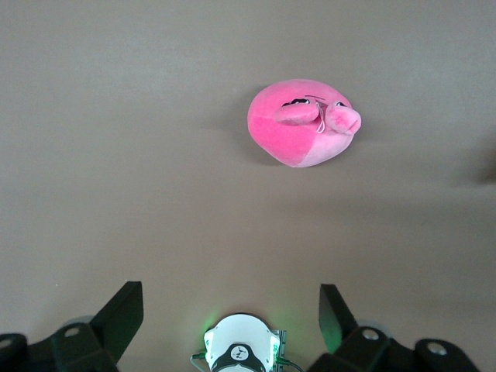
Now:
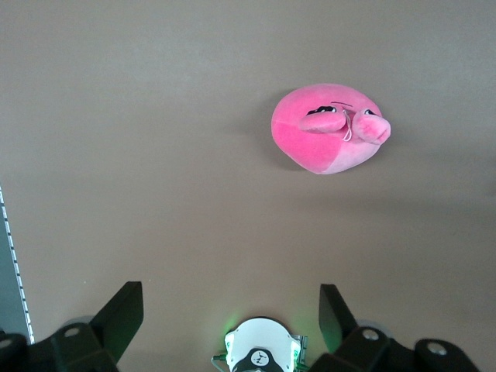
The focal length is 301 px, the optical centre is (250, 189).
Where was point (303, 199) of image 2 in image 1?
[280, 194]
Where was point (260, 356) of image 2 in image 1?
[240, 351]
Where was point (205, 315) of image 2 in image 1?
[184, 313]
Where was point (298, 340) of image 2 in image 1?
[277, 335]
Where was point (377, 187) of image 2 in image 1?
[350, 181]
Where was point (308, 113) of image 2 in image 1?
[283, 105]
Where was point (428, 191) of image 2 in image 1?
[398, 184]
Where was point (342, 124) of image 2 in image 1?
[316, 115]
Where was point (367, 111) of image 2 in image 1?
[339, 103]
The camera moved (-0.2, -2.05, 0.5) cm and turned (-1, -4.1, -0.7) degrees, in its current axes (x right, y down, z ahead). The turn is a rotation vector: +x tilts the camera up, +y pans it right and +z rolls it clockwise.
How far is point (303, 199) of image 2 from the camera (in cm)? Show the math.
Same point in image 1: (280, 194)
Lens distortion: small
Without the rotation = (280, 194) rotated by (1, 4.1, 0.7) degrees = (302, 189)
Parallax in y = 189 - 199 = -10 px
Pixels from centre = 189 - 189 = 0 px
Depth = (focal length * move down - pixels from centre * move ahead) / parallax = (301 * (-2.05) - 0 * 0.5) / (-10) = (-617.05 - 0) / (-10) = -617.05 / (-10) = 61.7 cm
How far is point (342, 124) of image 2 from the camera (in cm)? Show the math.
Same point in image 1: (316, 115)
Lens distortion: small
Without the rotation = (316, 115) rotated by (1, 4.1, 0.7) degrees = (340, 109)
Parallax in y = 109 - 124 = -15 px
Pixels from centre = 109 - 189 = -80 px
Depth = (focal length * move down - pixels from centre * move ahead) / parallax = (301 * (-2.05) - (-80) * 0.5) / (-15) = (-617.05 - (-40)) / (-15) = -577.05 / (-15) = 38.5 cm
